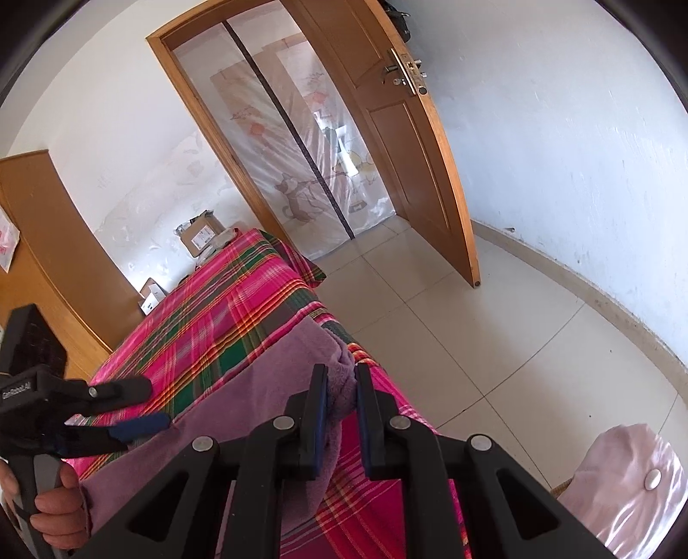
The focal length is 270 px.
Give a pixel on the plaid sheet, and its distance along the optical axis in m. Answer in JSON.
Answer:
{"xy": [224, 327], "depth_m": 0.305}

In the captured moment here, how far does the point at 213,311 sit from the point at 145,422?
0.733 ft

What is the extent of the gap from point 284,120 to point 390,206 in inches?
39.19

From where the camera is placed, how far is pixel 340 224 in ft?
6.04

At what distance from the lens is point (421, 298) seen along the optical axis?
1197mm

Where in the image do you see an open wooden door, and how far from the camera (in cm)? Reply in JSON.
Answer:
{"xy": [413, 164], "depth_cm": 101.2}

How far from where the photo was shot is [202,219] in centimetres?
121.3

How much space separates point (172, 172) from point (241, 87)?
69.6cm

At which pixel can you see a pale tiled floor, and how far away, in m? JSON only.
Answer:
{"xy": [495, 344], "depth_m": 0.849}

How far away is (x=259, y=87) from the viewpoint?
118.7 cm

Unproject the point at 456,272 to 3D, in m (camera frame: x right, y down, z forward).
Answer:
(0.554, -0.143, 1.199)

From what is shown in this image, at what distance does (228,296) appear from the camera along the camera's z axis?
1.217ft

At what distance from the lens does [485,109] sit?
688mm

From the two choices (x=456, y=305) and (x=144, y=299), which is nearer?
(x=456, y=305)

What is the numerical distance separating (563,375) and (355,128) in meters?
1.78

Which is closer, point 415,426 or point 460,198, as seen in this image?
point 415,426

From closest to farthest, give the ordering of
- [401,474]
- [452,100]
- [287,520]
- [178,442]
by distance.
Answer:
[401,474]
[287,520]
[178,442]
[452,100]

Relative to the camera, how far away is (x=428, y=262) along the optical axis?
1.35 metres

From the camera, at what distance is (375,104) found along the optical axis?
0.96 metres

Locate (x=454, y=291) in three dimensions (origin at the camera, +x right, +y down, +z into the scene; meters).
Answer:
(0.508, -0.045, 1.123)

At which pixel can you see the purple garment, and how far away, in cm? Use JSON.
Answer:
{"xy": [258, 413], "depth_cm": 15.1}
